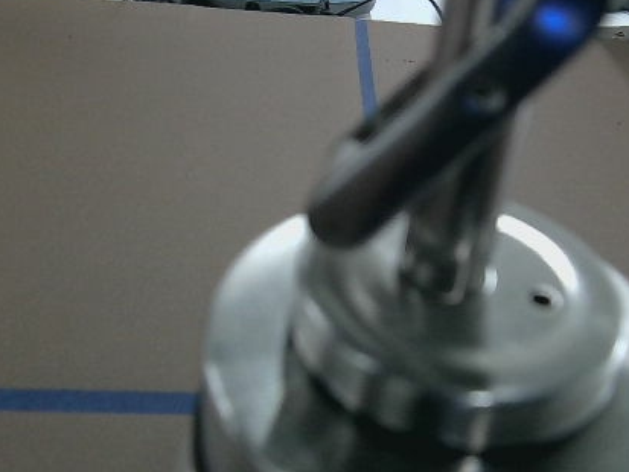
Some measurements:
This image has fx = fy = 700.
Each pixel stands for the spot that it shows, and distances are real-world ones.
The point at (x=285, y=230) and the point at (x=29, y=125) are 28 centimetres apart.
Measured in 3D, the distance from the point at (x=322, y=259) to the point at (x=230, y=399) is 4 centimetres.
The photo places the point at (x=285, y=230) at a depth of 19 centimetres.
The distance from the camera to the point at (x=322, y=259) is 16 centimetres.
